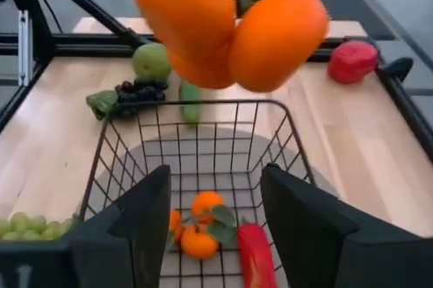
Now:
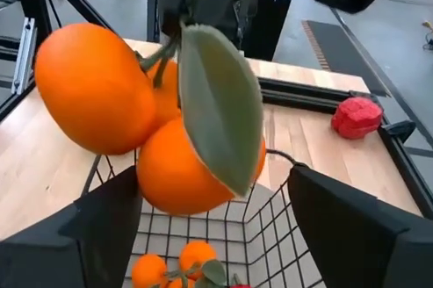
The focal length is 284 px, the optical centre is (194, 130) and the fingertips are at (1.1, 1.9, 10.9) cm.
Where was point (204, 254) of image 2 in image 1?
[211, 201]
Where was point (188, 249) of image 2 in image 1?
[198, 199]
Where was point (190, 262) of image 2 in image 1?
[200, 209]
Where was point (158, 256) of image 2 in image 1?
[174, 210]
